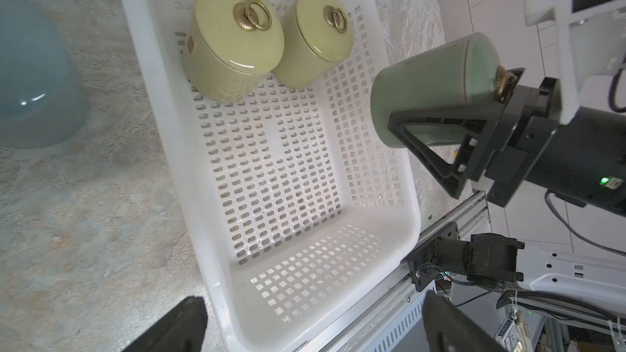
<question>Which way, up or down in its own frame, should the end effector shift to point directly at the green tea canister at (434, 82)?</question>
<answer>Up</answer>
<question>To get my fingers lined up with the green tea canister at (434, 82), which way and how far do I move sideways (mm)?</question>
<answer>96 mm right</answer>
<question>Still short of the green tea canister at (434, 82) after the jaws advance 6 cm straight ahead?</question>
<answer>Yes</answer>
